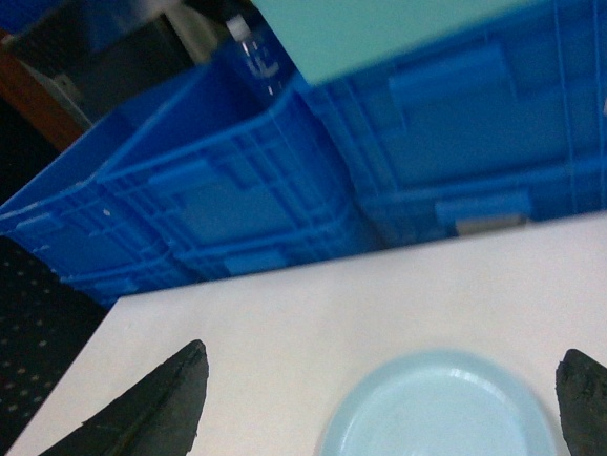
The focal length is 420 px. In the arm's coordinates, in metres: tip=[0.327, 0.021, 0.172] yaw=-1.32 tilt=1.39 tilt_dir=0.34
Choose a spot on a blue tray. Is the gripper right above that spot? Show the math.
Blue tray: pixel (441, 435)
Going straight down, the gripper lands: below the image
Offset right in the image ≈ -0.046 m
Offset up in the image ≈ 0.106 m
Image right, in the arm's axes = (cos(yaw), sin(yaw)) = (cos(-1.32), sin(-1.32)) = (0.248, -0.969)
Image up, in the arm's axes = (-sin(yaw), cos(yaw)) = (0.969, 0.248)
Move = offset right × image right + offset up × image up = -0.046 × (0.248, -0.969) + 0.106 × (0.969, 0.248) = (0.091, 0.071) m
Target = tip + move = (0.327, 0.021) + (0.091, 0.071) = (0.418, 0.092) m
Distance to move = √(0.091² + 0.071²) = 0.115 m
Lined up (within 0.02 m)? 0.115 ≥ 0.02, so no
